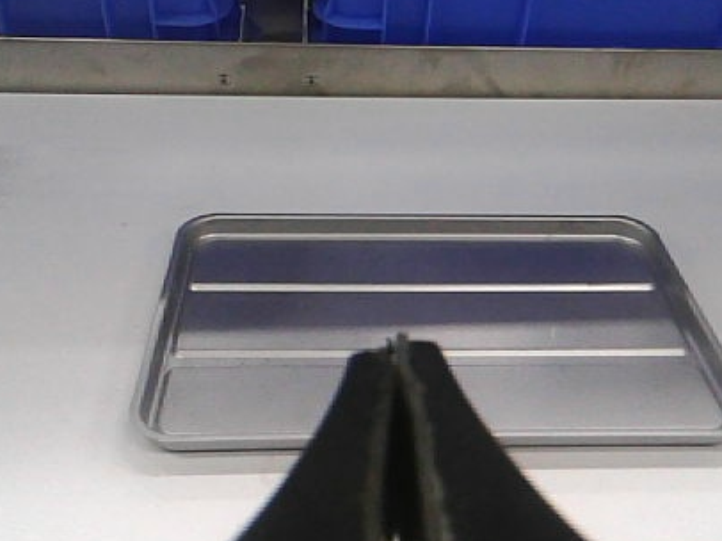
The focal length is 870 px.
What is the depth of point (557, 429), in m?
0.333
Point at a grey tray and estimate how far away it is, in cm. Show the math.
Location: (577, 340)
Endpoints: (152, 332), (712, 332)
Apparent span = 712 − 152 = 560 px
Physical span ≈ 23.8 cm
Distance from the camera = focal length × physical span / apparent span = 870 × 23.8 / 560 = 37.0 cm
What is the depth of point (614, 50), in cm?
58.2
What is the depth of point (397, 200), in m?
0.474
